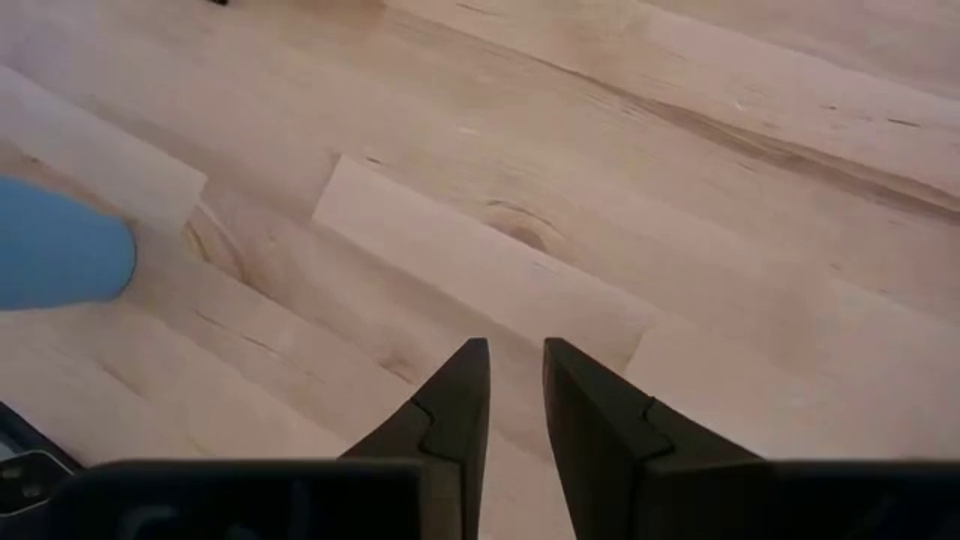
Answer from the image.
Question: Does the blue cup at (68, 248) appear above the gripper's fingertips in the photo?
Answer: Yes.

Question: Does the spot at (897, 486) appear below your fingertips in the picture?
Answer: Yes.

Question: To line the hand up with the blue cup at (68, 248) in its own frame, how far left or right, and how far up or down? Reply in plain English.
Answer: The gripper should go 9.2 in left and 1.0 in down.

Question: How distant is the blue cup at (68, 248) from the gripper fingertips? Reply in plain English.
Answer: I'd put it at 11.1 in.

